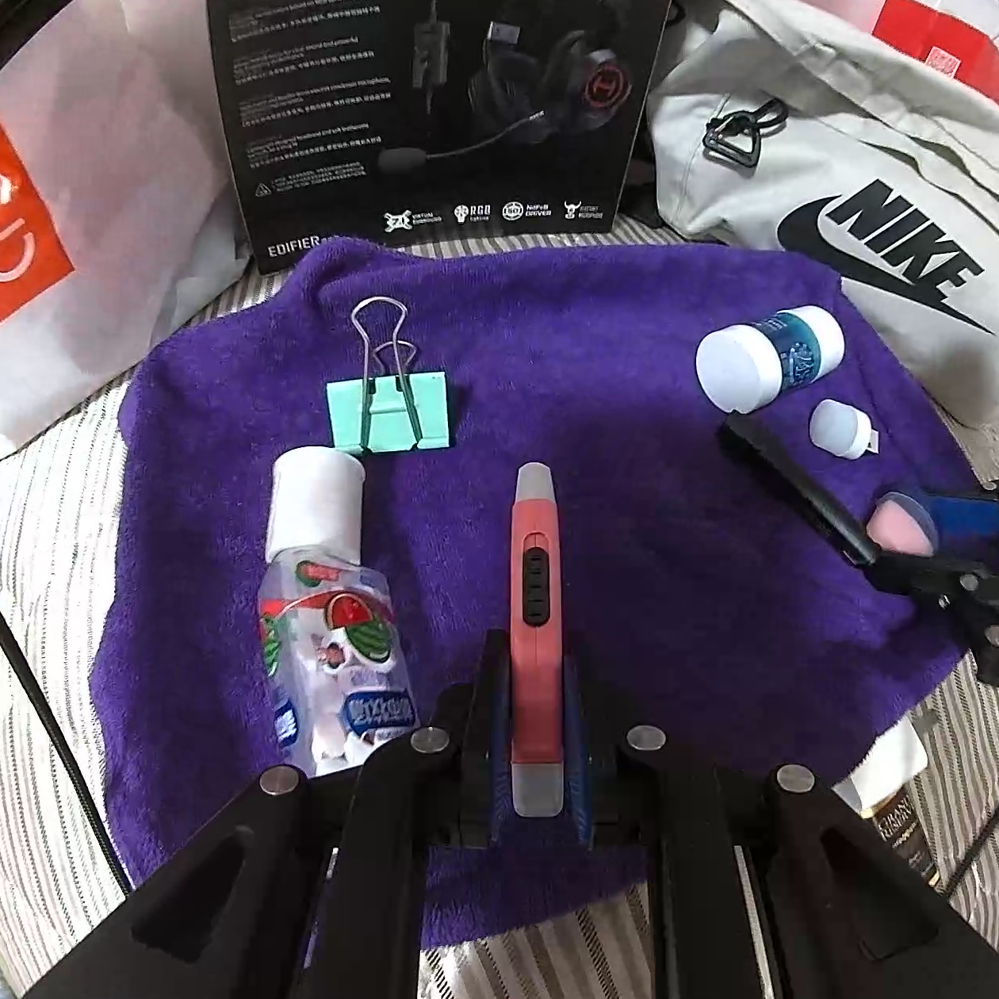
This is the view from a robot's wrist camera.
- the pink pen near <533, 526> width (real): 1.2 cm
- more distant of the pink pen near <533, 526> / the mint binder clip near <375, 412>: the mint binder clip
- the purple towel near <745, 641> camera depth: 14.9 cm
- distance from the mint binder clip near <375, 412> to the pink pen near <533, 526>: 7.5 cm
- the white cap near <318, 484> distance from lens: 12.9 cm
